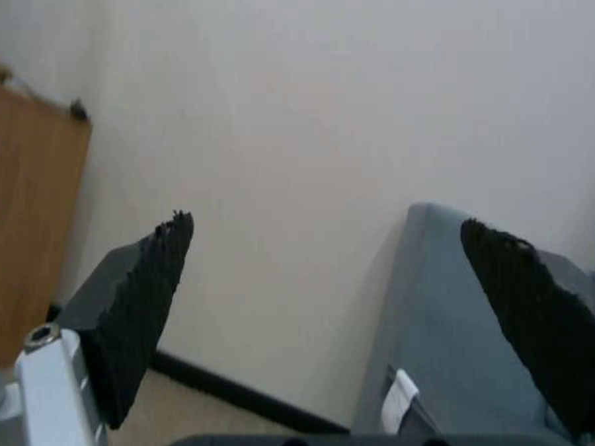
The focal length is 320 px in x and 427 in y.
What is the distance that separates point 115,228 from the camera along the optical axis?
2.874ft

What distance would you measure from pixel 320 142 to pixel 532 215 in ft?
2.092

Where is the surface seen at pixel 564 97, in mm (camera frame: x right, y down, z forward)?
(766, -271, 917)

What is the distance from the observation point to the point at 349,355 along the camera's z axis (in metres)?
0.913

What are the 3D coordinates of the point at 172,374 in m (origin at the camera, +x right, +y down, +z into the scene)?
(-0.346, 0.313, 0.882)

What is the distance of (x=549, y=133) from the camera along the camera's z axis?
0.920 m

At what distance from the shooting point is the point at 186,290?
887 mm

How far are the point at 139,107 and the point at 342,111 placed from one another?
1.834ft

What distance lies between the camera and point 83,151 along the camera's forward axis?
0.777 m

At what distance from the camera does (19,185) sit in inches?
24.54

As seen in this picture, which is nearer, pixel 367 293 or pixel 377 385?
pixel 377 385

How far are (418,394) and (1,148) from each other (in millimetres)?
798

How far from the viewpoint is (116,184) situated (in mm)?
876

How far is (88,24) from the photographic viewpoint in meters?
0.873

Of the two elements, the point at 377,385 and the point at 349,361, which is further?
the point at 349,361

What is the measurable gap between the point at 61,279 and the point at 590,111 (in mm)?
1527

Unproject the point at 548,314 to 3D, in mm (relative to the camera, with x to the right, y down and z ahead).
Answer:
(70, 19, 89)

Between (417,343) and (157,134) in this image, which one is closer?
(417,343)

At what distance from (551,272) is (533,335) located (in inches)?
0.62

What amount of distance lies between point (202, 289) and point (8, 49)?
70.1 centimetres

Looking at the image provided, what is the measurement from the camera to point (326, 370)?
2.987ft
